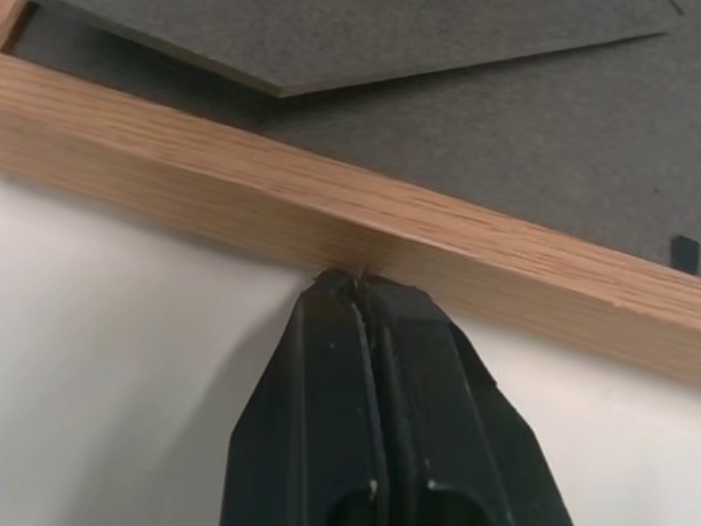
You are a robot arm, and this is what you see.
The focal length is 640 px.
**Question:** Which lies at a shorter distance from the camera: the surface at (560, 387) or the surface at (440, 193)?
**Answer:** the surface at (440, 193)

**Question:** If I'm looking through this camera, how far away is the surface at (98, 401)?
**Answer:** I'd say 0.095 m.

**Question:** Is the surface at (631, 499) at a shallower depth than the surface at (326, 408)?
**Answer:** no

**Question:** Give the 3D distance separating the surface at (13, 488) and the surface at (326, 408).
**Answer:** Roughly 0.056 m.

**Question:** How far does the surface at (13, 488) lie from the point of view of this shot?
**Answer:** Somewhere near 0.089 m.

**Question:** camera to the surface at (148, 236) distance pls
**Answer:** Its depth is about 0.102 m.

